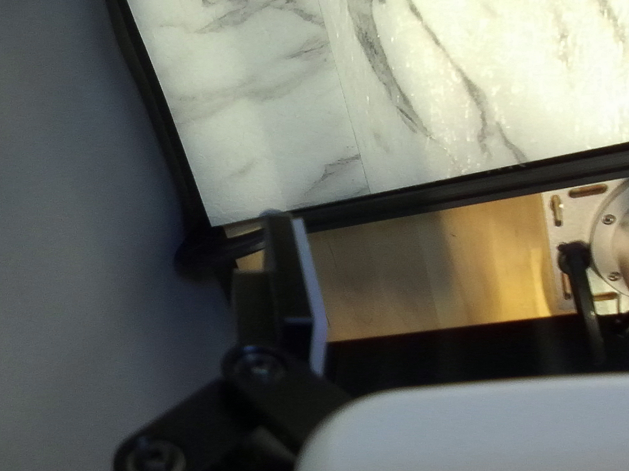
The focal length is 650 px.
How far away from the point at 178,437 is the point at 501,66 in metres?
0.501

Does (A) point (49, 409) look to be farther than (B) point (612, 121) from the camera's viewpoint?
No

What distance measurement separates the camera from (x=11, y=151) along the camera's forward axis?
0.417 meters

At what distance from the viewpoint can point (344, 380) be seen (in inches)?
27.12

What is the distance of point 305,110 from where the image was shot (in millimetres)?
574

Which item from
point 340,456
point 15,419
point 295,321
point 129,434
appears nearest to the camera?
point 340,456

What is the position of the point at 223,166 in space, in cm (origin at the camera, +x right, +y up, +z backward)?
(-8.5, 6.5, -60.9)

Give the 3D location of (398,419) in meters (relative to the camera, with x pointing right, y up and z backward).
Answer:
(0.009, -0.021, -0.076)

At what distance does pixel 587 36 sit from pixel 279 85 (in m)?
0.233

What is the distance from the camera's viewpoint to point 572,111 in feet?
1.808

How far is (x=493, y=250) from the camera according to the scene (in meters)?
0.625

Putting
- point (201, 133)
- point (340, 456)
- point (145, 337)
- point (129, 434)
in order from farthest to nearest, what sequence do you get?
point (201, 133) > point (145, 337) > point (129, 434) > point (340, 456)

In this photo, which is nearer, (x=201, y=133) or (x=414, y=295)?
(x=201, y=133)

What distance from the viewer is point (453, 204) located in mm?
586

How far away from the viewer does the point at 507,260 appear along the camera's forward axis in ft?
2.061

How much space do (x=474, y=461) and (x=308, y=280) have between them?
0.054 metres

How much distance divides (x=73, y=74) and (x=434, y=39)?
286mm

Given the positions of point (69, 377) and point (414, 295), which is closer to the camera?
point (69, 377)

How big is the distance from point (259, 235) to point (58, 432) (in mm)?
266

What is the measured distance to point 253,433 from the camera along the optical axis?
9.6 centimetres

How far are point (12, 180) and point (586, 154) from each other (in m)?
0.441

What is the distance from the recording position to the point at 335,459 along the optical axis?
0.236 ft

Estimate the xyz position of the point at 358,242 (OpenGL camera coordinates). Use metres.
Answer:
(0.040, -0.007, -0.640)
